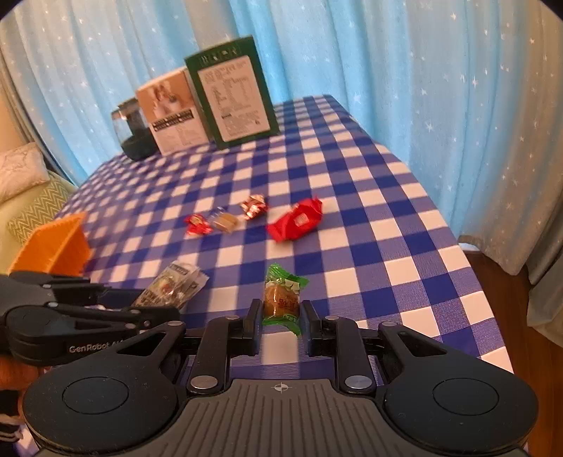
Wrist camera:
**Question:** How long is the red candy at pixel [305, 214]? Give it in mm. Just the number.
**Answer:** 61

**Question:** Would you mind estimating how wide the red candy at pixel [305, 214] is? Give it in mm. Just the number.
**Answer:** 28

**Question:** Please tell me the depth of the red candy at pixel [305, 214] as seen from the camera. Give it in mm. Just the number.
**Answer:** 267

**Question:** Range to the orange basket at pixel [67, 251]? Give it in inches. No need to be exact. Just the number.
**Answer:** 12

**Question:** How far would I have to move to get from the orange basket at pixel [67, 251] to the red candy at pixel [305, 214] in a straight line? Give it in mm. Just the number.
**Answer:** 348

